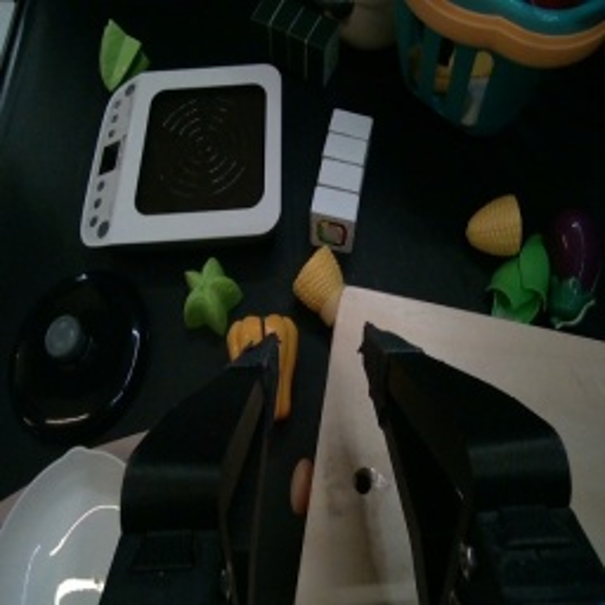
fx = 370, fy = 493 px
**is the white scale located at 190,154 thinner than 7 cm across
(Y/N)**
N

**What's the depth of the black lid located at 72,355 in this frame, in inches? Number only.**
10.8

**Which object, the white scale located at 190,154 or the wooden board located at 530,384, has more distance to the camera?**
white scale

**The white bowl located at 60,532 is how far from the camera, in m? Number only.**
0.250

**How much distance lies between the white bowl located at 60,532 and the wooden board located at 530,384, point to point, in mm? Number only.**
296

